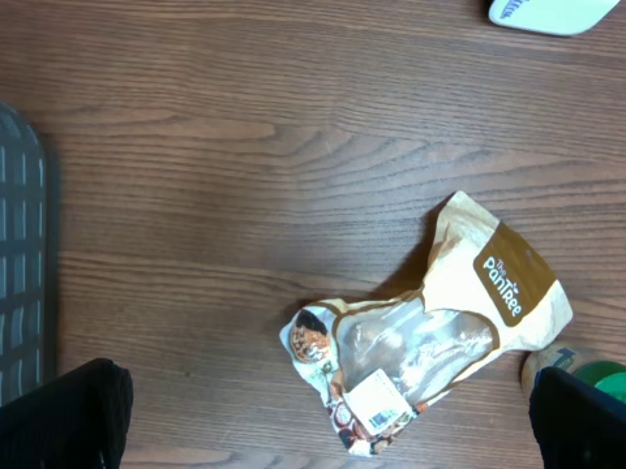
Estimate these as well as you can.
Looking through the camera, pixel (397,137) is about 36.0 centimeters away.
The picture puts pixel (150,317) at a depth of 36.2 centimeters.
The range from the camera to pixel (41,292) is 32.1 centimeters.
